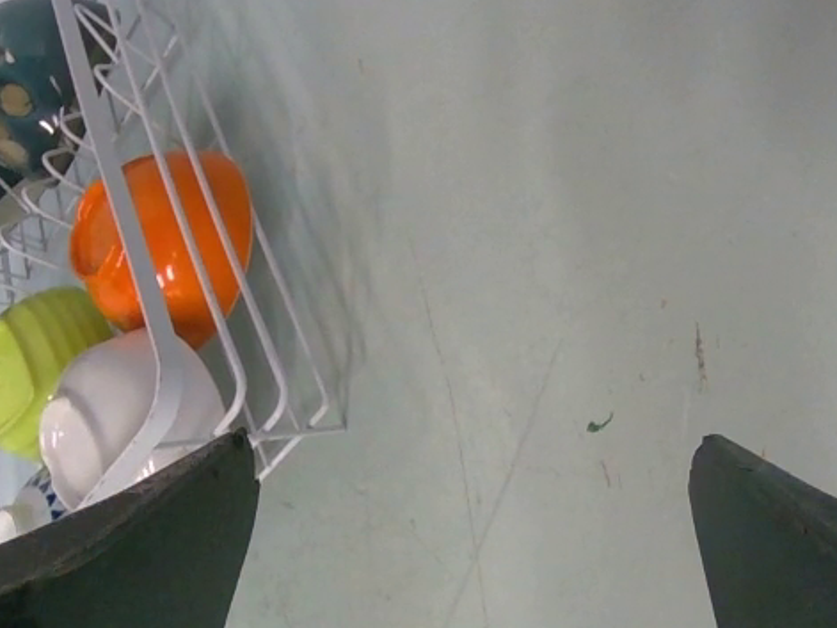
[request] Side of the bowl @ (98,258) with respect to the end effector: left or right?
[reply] Left, as far as I can tell.
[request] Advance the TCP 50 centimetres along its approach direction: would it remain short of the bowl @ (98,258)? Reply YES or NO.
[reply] NO
